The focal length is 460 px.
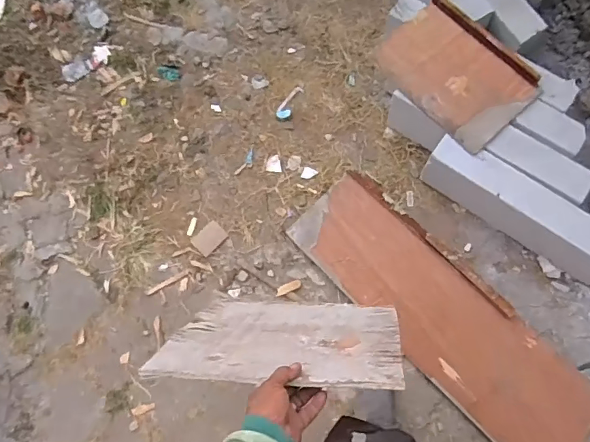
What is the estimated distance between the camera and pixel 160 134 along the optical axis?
155.8 centimetres

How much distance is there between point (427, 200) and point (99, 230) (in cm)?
102.0

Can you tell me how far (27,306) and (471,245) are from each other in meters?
1.322

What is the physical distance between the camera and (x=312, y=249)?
139.6 centimetres

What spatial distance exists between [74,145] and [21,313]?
541 millimetres

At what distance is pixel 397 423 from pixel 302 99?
102.6cm

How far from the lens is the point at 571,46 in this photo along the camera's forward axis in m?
1.395

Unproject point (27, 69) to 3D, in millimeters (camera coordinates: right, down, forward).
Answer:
(-912, -522, 1667)

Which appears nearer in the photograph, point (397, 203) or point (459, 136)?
point (459, 136)

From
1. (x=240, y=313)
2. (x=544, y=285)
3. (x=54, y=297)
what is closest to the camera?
(x=240, y=313)

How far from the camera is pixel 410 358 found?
1.261 meters

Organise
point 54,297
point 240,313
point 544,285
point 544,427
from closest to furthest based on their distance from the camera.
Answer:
1. point 240,313
2. point 544,427
3. point 544,285
4. point 54,297

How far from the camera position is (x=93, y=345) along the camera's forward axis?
139.0 centimetres

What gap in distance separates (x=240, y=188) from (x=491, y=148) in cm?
75.9

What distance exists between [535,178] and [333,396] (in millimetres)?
812

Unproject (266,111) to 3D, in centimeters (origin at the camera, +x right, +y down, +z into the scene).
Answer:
(-9.1, -36.0, 153.5)

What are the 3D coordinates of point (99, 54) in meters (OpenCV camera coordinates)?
(-0.672, -0.575, 1.657)

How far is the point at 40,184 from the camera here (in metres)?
1.534

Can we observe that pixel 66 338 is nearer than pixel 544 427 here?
No

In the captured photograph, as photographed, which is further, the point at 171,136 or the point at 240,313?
the point at 171,136

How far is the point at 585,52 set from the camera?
136.7 cm

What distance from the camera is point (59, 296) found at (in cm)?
143.3

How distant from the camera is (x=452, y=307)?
1.258 m
